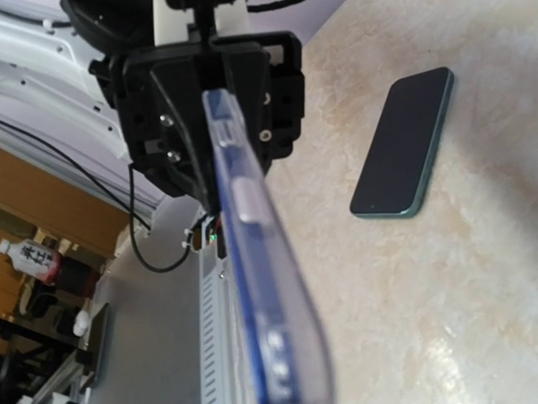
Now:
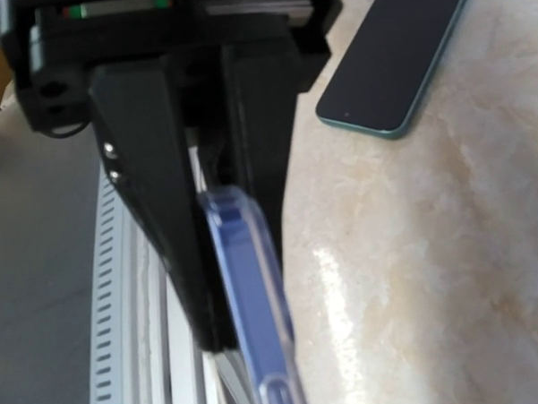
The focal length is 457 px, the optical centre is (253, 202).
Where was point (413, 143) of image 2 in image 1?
[425, 217]
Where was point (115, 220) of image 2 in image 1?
[215, 330]
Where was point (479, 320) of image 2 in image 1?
[491, 346]
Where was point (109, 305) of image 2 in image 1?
[214, 398]
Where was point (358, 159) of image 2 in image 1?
[387, 240]
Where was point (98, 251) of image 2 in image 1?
[203, 357]
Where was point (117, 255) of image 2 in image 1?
[218, 358]
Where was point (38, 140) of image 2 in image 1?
[150, 279]
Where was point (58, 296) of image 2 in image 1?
[175, 400]
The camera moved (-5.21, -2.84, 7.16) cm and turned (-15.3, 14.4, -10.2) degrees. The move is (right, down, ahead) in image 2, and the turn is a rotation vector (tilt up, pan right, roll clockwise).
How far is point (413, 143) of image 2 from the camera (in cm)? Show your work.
Same point in image 1: (425, 217)
Lens distortion: too large to triangulate
Estimated depth ≈ 27.7 cm
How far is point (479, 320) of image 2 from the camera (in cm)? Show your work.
Same point in image 1: (491, 346)
Lens distortion: too large to triangulate
Estimated depth ≈ 21.3 cm
